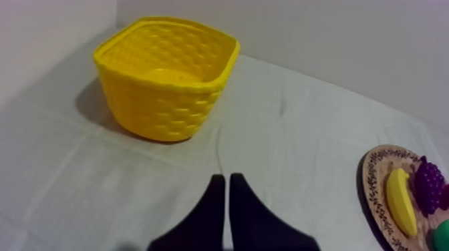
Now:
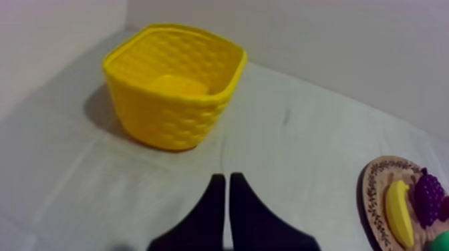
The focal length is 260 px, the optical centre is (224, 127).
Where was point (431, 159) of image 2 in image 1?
[429, 149]
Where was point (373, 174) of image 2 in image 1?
[373, 163]
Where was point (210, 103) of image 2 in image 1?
[204, 91]
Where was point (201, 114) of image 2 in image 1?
[195, 102]
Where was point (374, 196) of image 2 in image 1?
[374, 185]
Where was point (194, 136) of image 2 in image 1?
[189, 126]
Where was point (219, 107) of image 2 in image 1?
[213, 94]
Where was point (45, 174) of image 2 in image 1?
[37, 170]
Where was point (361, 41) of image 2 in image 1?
[354, 31]
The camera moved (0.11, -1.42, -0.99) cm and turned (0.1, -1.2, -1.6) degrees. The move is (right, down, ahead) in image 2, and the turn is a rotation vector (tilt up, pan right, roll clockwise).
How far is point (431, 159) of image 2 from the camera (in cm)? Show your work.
Same point in image 1: (429, 149)
Lens distortion: too large to triangulate
Depth ≈ 55.7 cm
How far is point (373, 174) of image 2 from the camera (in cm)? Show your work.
Same point in image 1: (373, 163)
Lens distortion: too large to triangulate
Depth ≈ 43.9 cm
